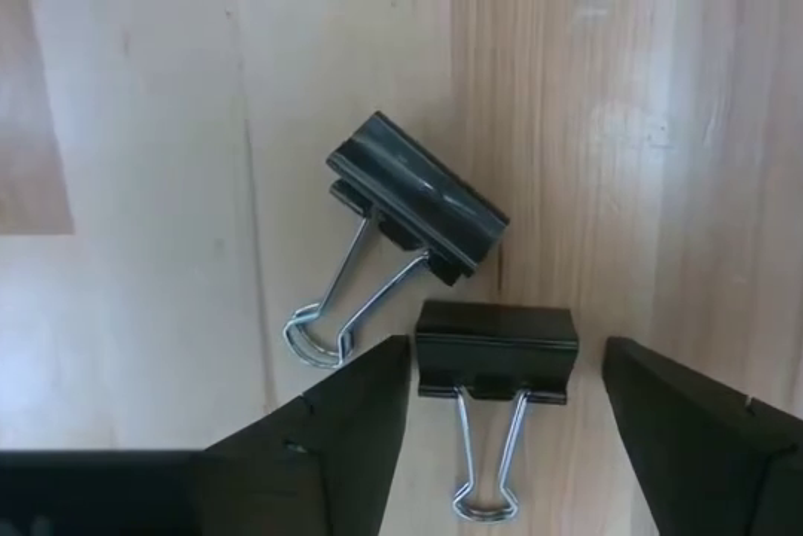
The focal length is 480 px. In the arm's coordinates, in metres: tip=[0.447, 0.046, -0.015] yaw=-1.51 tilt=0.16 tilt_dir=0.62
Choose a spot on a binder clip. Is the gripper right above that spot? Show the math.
Binder clip: pixel (409, 198)
Going straight down, the gripper lands at: (510, 353)
Offset right in the image ≈ -0.019 m
Offset up in the image ≈ 0.036 m
Image right, in the arm's axes = (cos(yaw), sin(yaw)) = (cos(-1.51), sin(-1.51)) = (0.061, -0.998)
Image up, in the arm's axes = (-sin(yaw), cos(yaw)) = (0.998, 0.061)
Move = offset right × image right + offset up × image up = -0.019 × (0.061, -0.998) + 0.036 × (0.998, 0.061) = (0.035, 0.021) m
Target = tip + move = (0.447, 0.046) + (0.035, 0.021) = (0.482, 0.067) m
Length of the move = √(0.035² + 0.021²) = 0.041 m
Lined up (within 0.02 m)? 0.041 ≥ 0.02, so no
